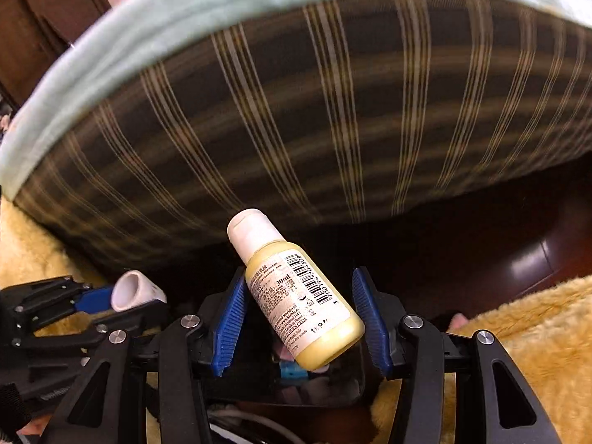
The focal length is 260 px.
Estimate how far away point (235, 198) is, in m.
0.161
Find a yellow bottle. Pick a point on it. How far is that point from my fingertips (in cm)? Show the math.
Where the fingertips would meet: at (300, 281), depth: about 12.9 cm
Yellow bottle: at (305, 309), depth: about 8.9 cm
Ahead = object depth - fingertip depth = 8.9 - 12.9 = -4.0 cm
Right of the fingertips: about 0.1 cm
Down from the fingertips: about 0.0 cm
Total distance = sqrt(ahead^2 + right^2 + down^2) = sqrt((-4.0)^2 + 0.1^2 + 0.0^2) = 4.0 cm
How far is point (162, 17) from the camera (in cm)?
7.7
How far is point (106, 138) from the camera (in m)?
0.109
